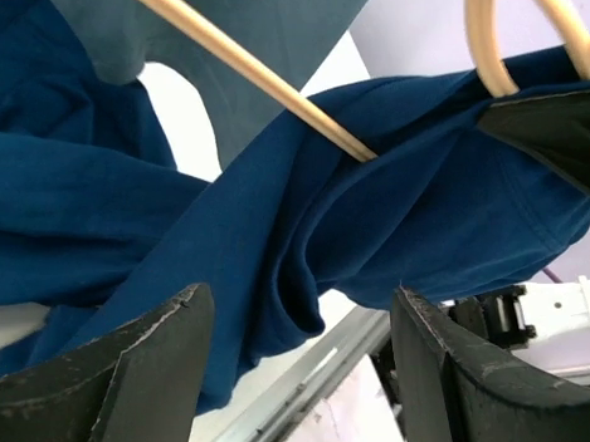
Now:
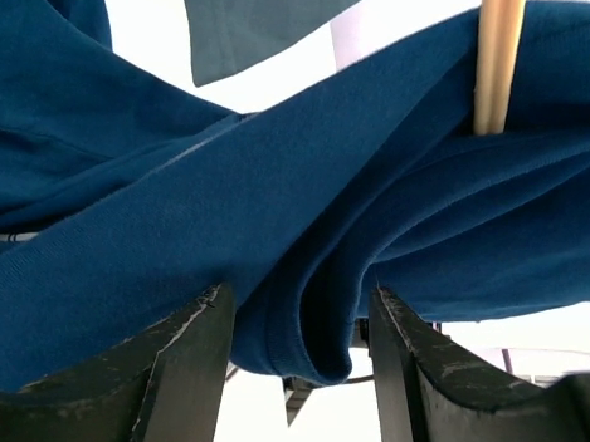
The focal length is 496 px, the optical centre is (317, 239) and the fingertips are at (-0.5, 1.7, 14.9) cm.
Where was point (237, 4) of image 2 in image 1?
[238, 108]
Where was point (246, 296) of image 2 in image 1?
[240, 298]
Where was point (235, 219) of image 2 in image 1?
[219, 246]
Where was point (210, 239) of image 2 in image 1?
[209, 263]
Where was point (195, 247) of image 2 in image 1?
[201, 271]
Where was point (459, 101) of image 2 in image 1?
[331, 146]
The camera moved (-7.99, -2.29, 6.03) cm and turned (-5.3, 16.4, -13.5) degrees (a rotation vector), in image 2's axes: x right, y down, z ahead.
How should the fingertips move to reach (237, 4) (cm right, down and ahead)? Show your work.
In image 1: (238, 108)
Lens distortion: small
Corrected for the turn = (238, 108) rotated by (5.3, -16.4, 13.5) degrees = (121, 9)
Disparity in x = 121 - 237 = -116 px
Pixels from centre = 121 - 317 = -196 px
Depth = (focal length * move right - pixels from centre * move ahead) / disparity = (496 * (-7.99) - (-196) * 6.03) / (-116) = (-3963.04 - (-1181.88)) / (-116) = -2781.16 / (-116) = 24.0 cm
Right of the camera = (x - centre x) * depth / focal length = (237 - 317) * 24.0 / 496 = -3.9 cm
Down from the camera = (y - centre y) * depth / focal length = (4 - 239) * 24.0 / 496 = -11.4 cm
Offset = (right, down, depth) - fingertips = (-3.9, -11.4, 24.0) - (-0.5, 1.7, 14.9) = (-3.4, -13.1, 9.1) cm
Between the fingers? no
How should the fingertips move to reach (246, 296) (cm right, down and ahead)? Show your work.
In image 1: (240, 298)
Lens distortion: small
Corrected for the turn = (240, 298) rotated by (5.3, -16.4, 13.5) degrees = (78, 216)
Disparity in x = 78 - 246 = -168 px
Pixels from centre = 78 - 317 = -239 px
Depth = (focal length * move right - pixels from centre * move ahead) / disparity = (496 * (-7.99) - (-239) * 6.03) / (-168) = (-3963.04 - (-1441.17)) / (-168) = -2521.87 / (-168) = 15.0 cm
Right of the camera = (x - centre x) * depth / focal length = (246 - 317) * 15.0 / 496 = -2.1 cm
Down from the camera = (y - centre y) * depth / focal length = (296 - 239) * 15.0 / 496 = 1.7 cm
Offset = (right, down, depth) - fingertips = (-2.1, 1.7, 15.0) - (-0.5, 1.7, 14.9) = (-1.6, 0.0, 0.1) cm
Between the fingers? yes
